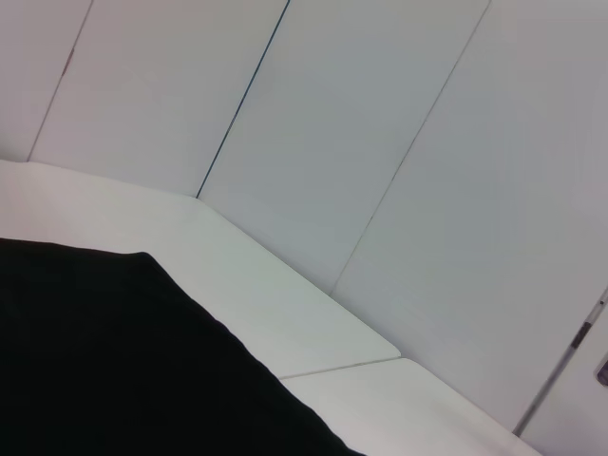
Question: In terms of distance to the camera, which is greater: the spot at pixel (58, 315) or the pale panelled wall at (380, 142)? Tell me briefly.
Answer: I'd go with the pale panelled wall at (380, 142).

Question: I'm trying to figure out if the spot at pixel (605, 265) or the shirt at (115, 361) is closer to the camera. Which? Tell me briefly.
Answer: The shirt at (115, 361) is closer.

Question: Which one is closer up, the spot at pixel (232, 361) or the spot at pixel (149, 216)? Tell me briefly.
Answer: That's the spot at pixel (232, 361).

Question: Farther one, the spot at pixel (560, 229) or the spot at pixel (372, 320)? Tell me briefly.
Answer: The spot at pixel (372, 320) is more distant.

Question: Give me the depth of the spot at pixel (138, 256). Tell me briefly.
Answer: That's 29.8 inches.

